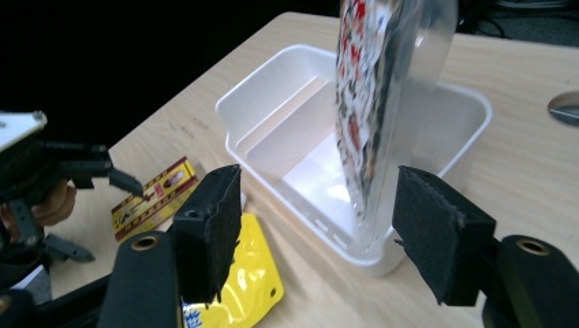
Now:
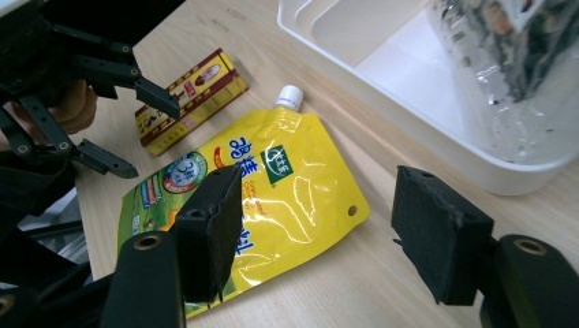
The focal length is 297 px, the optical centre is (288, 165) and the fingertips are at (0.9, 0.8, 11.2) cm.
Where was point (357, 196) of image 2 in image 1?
[276, 280]
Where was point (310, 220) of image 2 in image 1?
[246, 300]
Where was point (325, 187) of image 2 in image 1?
[257, 273]
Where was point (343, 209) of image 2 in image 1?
[267, 291]
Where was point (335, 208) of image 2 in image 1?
[263, 290]
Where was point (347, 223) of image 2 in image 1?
[269, 302]
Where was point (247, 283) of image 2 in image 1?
out of view
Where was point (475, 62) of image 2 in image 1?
[351, 183]
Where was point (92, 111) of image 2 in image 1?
[70, 205]
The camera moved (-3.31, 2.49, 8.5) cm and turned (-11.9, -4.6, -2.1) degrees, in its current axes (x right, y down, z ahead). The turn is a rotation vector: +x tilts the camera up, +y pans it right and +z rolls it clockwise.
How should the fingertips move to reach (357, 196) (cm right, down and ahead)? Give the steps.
Match in image 1: (276, 280)
Lens distortion: small
Corrected for the turn = (276, 280) rotated by (11.9, 4.6, 2.1) degrees = (297, 213)
Parallax in x = 297 - 357 = -60 px
Pixels from centre = 297 - 288 = 9 px
Depth = (focal length × move right - pixels from centre × move ahead) / parallax = (297 × (-3.31) - 9 × 8.5) / (-60) = (-983.07 - 76.5) / (-60) = -1059.57 / (-60) = 17.7 cm
Right of the camera = (x - centre x) × depth / focal length = (357 - 288) × 17.7 / 297 = 4.1 cm
Down from the camera = (y - centre y) × depth / focal length = (196 - 165) × 17.7 / 297 = 1.8 cm
From the fingertips = (right, down, depth) - fingertips = (4.1, 1.8, 17.7) - (0.9, 0.8, 11.2) = (3.2, 1.0, 6.5) cm
Between the fingers? no
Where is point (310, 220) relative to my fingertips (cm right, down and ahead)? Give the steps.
Match in image 1: (246, 300)
Lens distortion: small
Corrected for the turn = (246, 300) rotated by (11.9, 4.6, 2.1) degrees = (269, 229)
Parallax in x = 269 - 310 = -41 px
Pixels from centre = 269 - 288 = -19 px
Depth = (focal length × move right - pixels from centre × move ahead) / parallax = (297 × (-3.31) - (-19) × 8.5) / (-41) = (-983.07 - (-161.5)) / (-41) = -821.57 / (-41) = 20.0 cm
Right of the camera = (x - centre x) × depth / focal length = (310 - 288) × 20.0 / 297 = 1.5 cm
Down from the camera = (y - centre y) × depth / focal length = (220 - 165) × 20.0 / 297 = 3.7 cm
From the fingertips = (right, down, depth) - fingertips = (1.5, 3.7, 20.0) - (0.9, 0.8, 11.2) = (0.6, 2.9, 8.8) cm
Between the fingers? no
